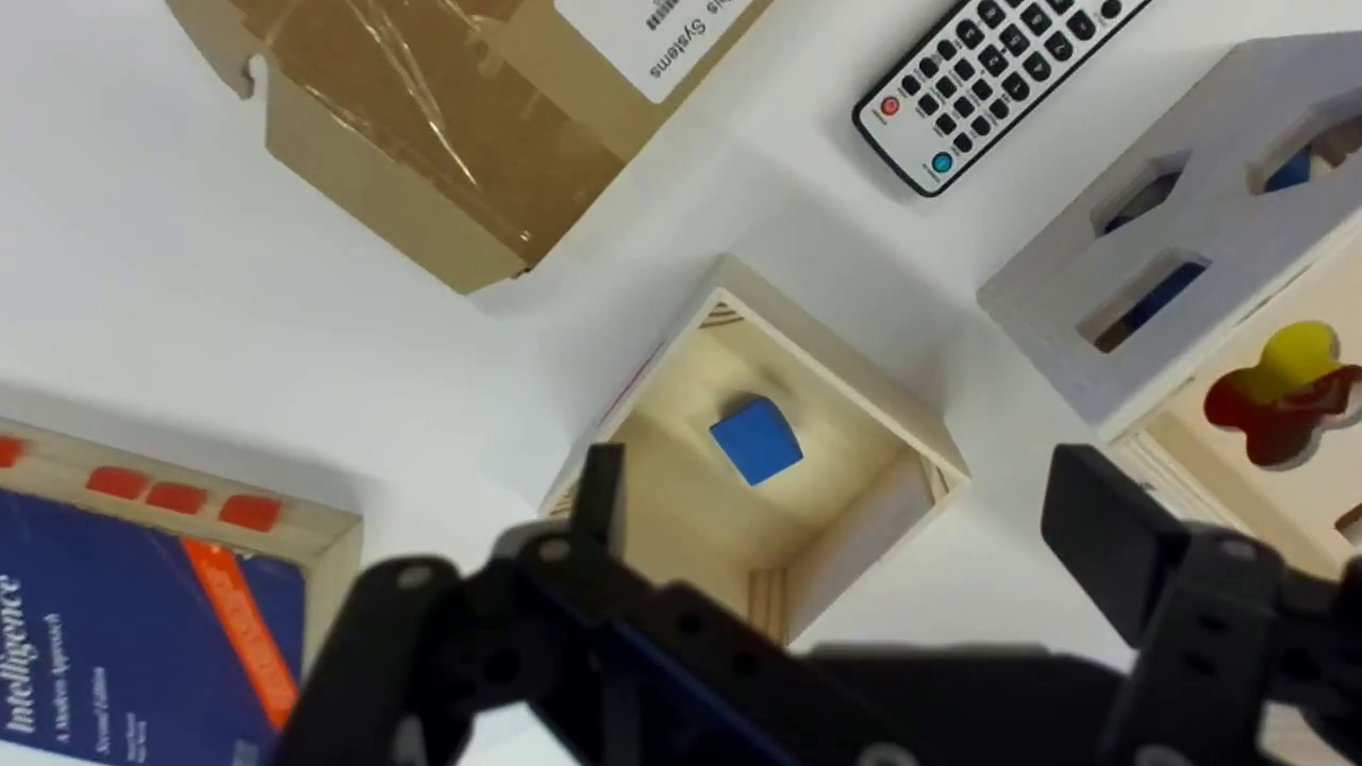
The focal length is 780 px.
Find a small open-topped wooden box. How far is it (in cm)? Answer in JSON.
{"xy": [773, 544], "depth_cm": 40.9}
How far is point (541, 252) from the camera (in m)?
0.306
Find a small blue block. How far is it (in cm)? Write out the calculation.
Location: (753, 434)
Endpoints: (738, 410), (777, 472)
Span in pixels = sqrt((777 - 738)**2 + (472 - 410)**2) = 73 px
Physical span ~ 3.6 cm
Depth = focal length * physical span / span in pixels = 780 * 3.6 / 73 = 38.5 cm
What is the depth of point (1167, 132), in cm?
30.4
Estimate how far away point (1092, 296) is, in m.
0.271
